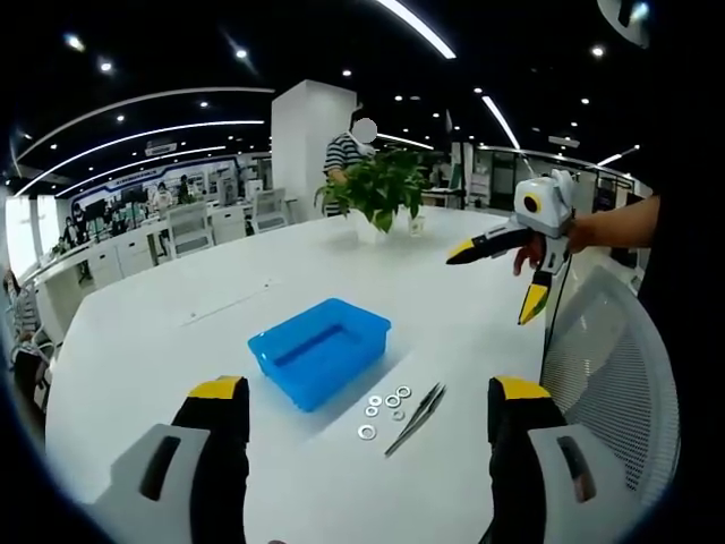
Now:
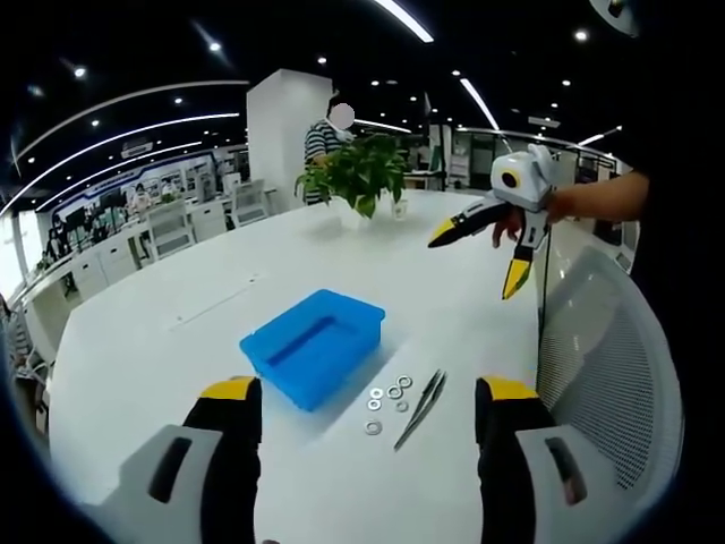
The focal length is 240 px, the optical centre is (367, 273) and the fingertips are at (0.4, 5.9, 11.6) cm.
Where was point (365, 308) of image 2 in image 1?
[372, 318]
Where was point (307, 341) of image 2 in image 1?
[314, 346]
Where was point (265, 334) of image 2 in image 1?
[275, 336]
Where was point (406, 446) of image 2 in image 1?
[398, 453]
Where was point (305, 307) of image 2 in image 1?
[314, 314]
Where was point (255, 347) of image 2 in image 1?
[263, 347]
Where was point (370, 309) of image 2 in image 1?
[377, 320]
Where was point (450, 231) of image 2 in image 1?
[468, 251]
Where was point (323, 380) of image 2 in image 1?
[325, 383]
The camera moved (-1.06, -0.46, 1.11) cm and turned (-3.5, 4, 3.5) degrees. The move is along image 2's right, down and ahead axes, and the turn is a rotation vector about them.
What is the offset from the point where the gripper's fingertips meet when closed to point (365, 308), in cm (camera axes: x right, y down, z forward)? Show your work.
Same point in image 1: (372, 318)
Lens distortion: small
Corrected for the turn = (372, 318) rotated by (3.5, -4, -3.5) degrees = (358, 303)
Disparity in x = 358 − 365 = -7 px, too small to triangulate
Depth ≈ 33.8 cm
Right of the camera = (x − centre x) × depth ÷ focal length = (365 − 367) × 33.8 ÷ 240 = -0.3 cm
Down from the camera = (y − centre y) × depth ÷ focal length = (308 − 273) × 33.8 ÷ 240 = 4.9 cm
From the fingertips = (right, down, depth) − fingertips = (-0.3, 4.9, 33.8) − (0.4, 5.9, 11.6) = (-0.7, -1.0, 22.2) cm
Between the fingers? no
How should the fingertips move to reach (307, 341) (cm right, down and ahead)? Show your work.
Same point in image 1: (314, 346)
Lens distortion: small
Corrected for the turn = (314, 346) rotated by (3.5, -4, -3.5) degrees = (301, 335)
Disparity in x = 301 − 307 = -6 px, too small to triangulate
Depth ≈ 33.9 cm
Right of the camera ≈ -9.0 cm
Down from the camera ≈ 10.2 cm
From the fingertips = (right, down, depth) − fingertips = (-9.0, 10.2, 33.9) − (0.4, 5.9, 11.6) = (-9.4, 4.3, 22.3) cm
Between the fingers? no
